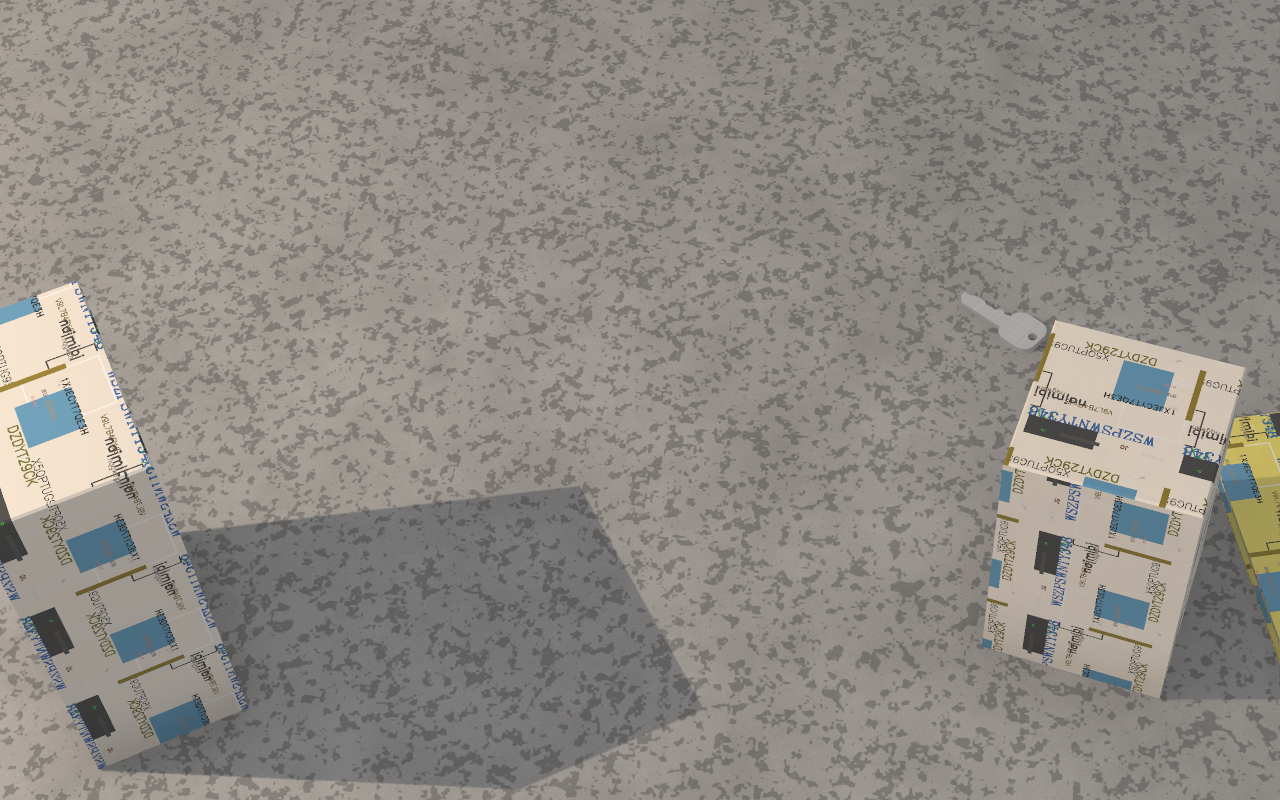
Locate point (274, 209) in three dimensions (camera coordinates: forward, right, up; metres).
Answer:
(1.040, -0.175, 0.091)

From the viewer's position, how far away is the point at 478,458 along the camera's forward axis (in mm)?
940

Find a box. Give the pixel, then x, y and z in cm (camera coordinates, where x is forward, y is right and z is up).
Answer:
(1107, 505), at (76.5, 16.5, -3.7)

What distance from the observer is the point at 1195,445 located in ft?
2.524

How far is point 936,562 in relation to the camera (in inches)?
35.11

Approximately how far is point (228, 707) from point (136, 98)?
37.1 cm

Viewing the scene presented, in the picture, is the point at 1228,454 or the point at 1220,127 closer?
the point at 1228,454

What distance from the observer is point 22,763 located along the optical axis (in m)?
0.859

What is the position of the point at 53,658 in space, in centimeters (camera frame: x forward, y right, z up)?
(79.3, -21.4, -9.4)

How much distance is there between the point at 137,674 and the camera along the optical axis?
2.694ft

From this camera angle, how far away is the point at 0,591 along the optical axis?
91.1 cm

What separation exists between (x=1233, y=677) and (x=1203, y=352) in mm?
165

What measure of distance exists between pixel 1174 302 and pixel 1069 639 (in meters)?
0.203

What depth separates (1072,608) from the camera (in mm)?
821

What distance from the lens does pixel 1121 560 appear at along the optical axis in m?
0.787

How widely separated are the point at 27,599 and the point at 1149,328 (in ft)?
1.620

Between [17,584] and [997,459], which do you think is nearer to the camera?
[17,584]

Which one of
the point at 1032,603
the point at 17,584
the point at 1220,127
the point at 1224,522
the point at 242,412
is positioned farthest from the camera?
the point at 1220,127
